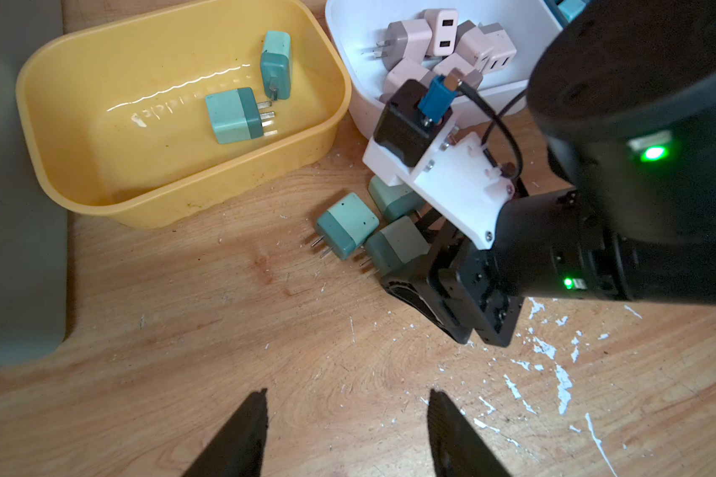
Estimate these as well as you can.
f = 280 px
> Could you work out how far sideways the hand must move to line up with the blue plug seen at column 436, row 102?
Right by 4.8 cm.
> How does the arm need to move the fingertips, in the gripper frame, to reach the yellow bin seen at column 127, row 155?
Left by 21.0 cm, then up by 3.7 cm, then forward by 21.9 cm.
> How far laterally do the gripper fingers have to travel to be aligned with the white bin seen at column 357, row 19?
Right by 1.6 cm.
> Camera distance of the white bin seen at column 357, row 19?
31.8 cm.
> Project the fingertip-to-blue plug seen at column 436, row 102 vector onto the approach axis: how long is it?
9.8 cm.
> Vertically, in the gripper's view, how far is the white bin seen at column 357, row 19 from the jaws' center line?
Up by 15.5 cm.
